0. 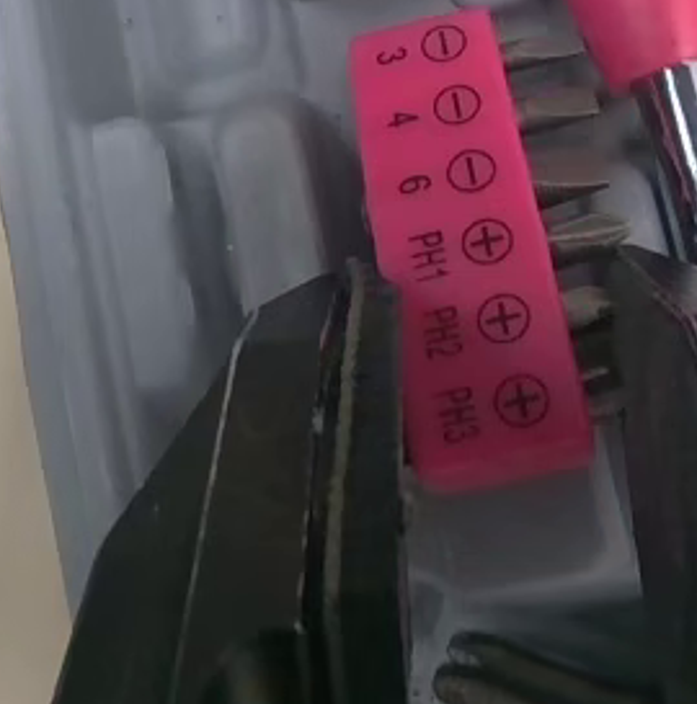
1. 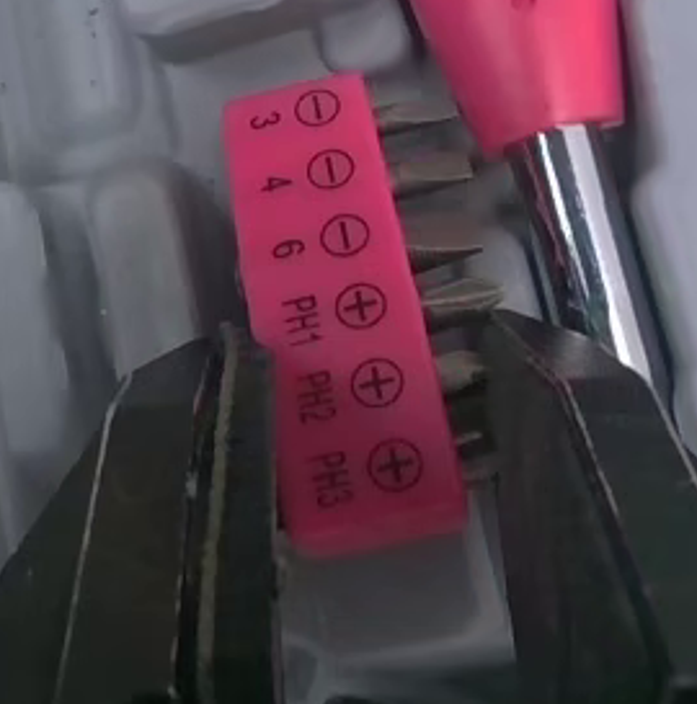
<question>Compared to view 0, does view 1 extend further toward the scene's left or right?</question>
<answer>right</answer>
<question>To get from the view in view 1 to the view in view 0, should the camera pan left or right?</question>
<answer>left</answer>
